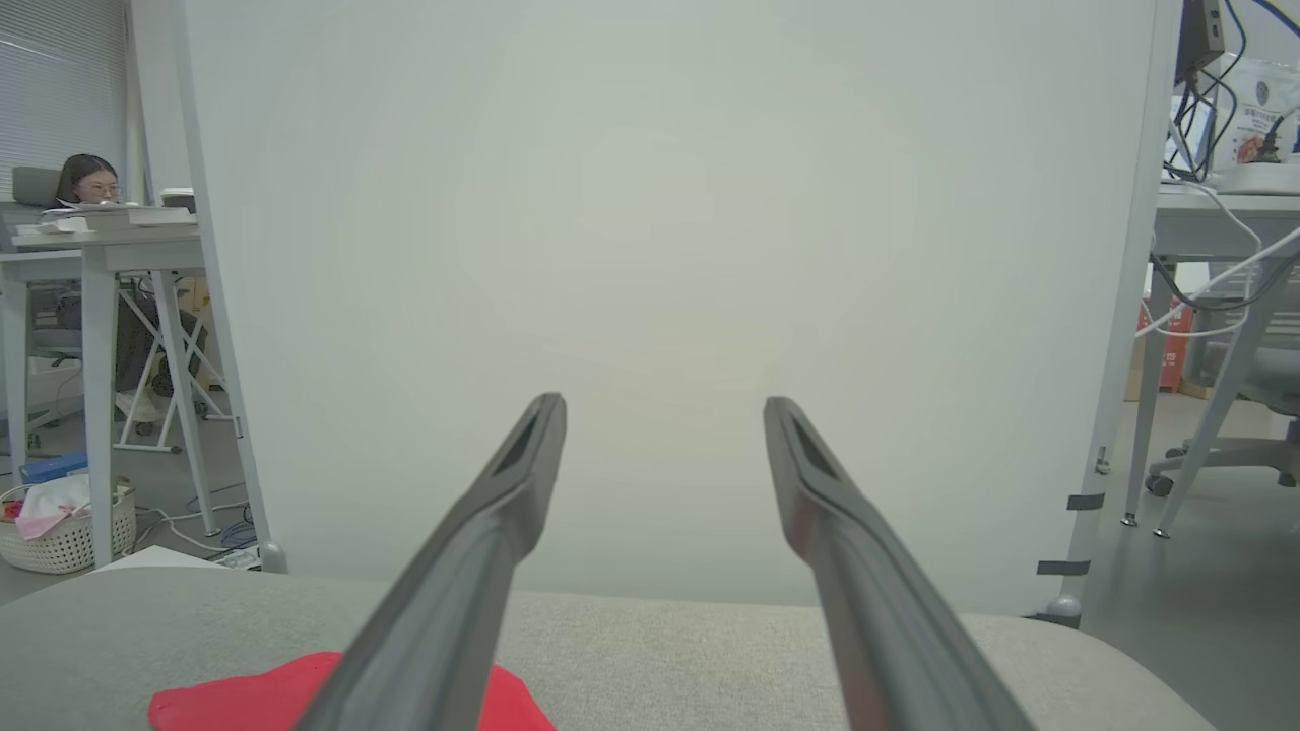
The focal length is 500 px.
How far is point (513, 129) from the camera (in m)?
0.618
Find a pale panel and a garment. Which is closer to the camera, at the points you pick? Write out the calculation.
Pale panel: pixel (660, 255), depth ≈ 62.2 cm
Garment: pixel (235, 701), depth ≈ 32.7 cm
Depths: 32.7 < 62.2
Closer: garment
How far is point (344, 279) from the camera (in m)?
0.687
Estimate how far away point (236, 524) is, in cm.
136.2
